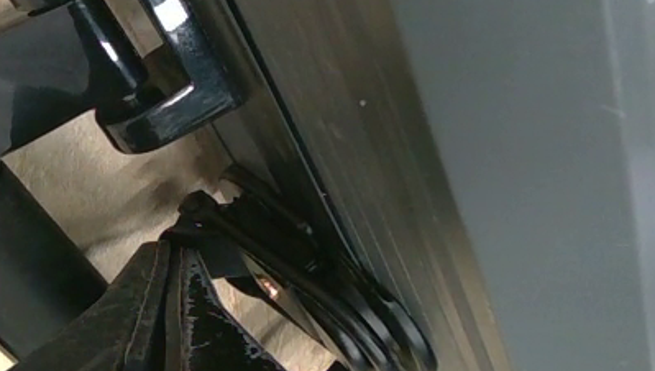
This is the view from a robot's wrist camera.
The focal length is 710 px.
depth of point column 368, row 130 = 3.0 inches
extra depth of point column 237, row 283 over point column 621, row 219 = 3.3 inches
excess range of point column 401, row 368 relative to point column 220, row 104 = 0.9 inches
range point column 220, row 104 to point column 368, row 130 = 1.4 inches
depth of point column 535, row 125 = 2.5 inches
